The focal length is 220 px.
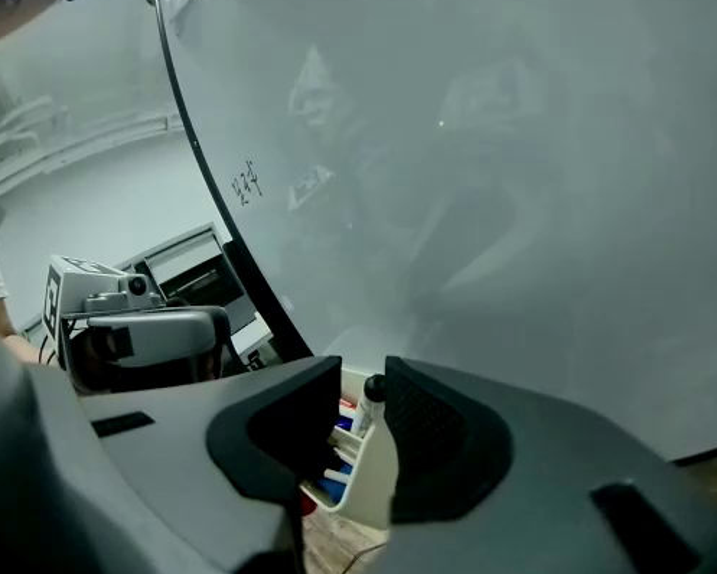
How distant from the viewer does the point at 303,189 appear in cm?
12.0

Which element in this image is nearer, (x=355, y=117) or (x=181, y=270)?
(x=355, y=117)

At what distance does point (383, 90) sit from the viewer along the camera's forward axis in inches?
2.57

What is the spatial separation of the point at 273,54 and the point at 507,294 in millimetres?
175

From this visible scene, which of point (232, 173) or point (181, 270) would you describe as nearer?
point (232, 173)

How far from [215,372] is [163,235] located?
227.8cm

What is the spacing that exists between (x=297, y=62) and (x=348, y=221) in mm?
91

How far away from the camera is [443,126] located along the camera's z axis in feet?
0.203

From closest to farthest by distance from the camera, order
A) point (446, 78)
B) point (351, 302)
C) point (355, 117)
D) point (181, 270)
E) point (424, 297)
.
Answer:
point (446, 78) → point (355, 117) → point (424, 297) → point (351, 302) → point (181, 270)

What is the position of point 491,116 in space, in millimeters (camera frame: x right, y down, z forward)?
(44, -55, 51)

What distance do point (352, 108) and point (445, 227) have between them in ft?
0.219

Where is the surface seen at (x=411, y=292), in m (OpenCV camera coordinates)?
(0.028, 0.003, 0.114)

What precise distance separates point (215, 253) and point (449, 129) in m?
2.478

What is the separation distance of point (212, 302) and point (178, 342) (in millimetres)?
2309

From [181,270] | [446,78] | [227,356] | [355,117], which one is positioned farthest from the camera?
[181,270]

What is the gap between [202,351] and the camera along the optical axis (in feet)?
0.392

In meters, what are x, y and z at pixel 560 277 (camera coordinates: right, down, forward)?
(0.076, -0.001, 0.065)

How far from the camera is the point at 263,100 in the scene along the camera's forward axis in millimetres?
99

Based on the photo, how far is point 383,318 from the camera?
140 mm

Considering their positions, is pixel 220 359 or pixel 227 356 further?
pixel 227 356

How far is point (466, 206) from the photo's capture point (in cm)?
7.4

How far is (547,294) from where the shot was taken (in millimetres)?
71

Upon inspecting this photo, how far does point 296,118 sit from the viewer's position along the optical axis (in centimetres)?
9.5
